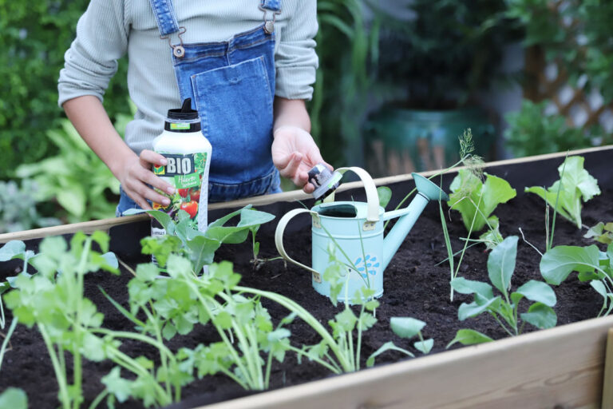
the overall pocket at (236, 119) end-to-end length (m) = 0.20
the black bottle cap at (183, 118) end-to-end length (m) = 0.05
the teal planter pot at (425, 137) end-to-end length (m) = 0.44
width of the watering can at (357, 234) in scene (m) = 0.23
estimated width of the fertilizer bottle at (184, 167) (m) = 0.08
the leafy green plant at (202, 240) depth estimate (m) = 1.38
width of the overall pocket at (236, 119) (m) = 0.12
